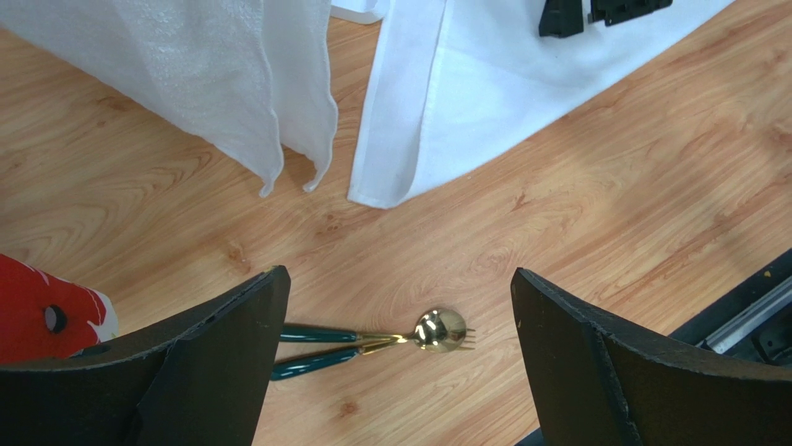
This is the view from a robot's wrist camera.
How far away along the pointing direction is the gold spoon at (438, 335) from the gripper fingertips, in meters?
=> About 0.085m.
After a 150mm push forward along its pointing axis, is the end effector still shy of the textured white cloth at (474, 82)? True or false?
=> True.
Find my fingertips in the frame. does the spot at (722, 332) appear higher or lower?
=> Lower.
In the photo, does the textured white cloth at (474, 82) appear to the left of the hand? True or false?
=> False.
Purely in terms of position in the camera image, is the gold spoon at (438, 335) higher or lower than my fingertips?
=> Lower.
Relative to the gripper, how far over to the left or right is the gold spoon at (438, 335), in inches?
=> Right: 1.4in.
